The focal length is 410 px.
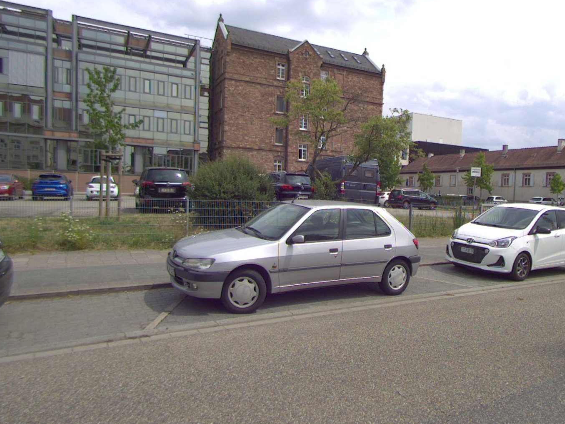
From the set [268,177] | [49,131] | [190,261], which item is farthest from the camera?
[49,131]

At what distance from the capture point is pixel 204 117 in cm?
5276

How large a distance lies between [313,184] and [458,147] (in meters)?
65.1

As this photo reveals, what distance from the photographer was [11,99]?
41.2m

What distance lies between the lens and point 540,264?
9244 mm

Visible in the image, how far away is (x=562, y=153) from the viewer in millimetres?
52565

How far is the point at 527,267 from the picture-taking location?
8.86m

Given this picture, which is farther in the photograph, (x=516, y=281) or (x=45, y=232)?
(x=45, y=232)

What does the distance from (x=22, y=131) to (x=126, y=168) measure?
9.47 meters

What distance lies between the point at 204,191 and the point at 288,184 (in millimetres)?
5089

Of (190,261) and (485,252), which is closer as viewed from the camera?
(190,261)

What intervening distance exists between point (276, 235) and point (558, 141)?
63.2m

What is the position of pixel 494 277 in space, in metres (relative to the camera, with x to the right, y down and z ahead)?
(4.13, 1.24, 7.65)

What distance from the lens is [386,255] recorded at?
21.3 feet

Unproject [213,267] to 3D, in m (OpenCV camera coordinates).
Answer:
(-0.84, 0.66, 5.19)

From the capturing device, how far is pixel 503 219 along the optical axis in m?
9.68

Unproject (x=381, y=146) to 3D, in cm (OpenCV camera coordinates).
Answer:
(325, -208, 1324)

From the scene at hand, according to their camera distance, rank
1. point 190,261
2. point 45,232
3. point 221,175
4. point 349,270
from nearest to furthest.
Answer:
point 190,261 < point 349,270 < point 45,232 < point 221,175

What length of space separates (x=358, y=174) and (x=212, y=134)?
126 ft

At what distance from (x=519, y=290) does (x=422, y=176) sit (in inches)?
2619

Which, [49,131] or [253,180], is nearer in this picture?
[253,180]

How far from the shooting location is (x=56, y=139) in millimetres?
42910

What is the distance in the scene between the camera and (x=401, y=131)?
15.0 m
